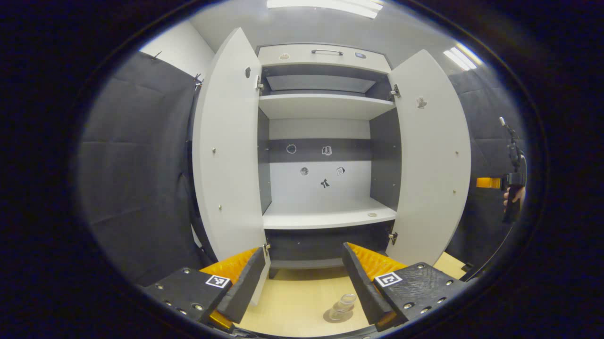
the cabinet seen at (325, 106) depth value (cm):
51
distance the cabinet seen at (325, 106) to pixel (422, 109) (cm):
34
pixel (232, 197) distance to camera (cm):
27
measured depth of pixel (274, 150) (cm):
71
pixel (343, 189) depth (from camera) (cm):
73
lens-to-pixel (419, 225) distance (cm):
32
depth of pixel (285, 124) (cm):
69
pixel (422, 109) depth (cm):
29
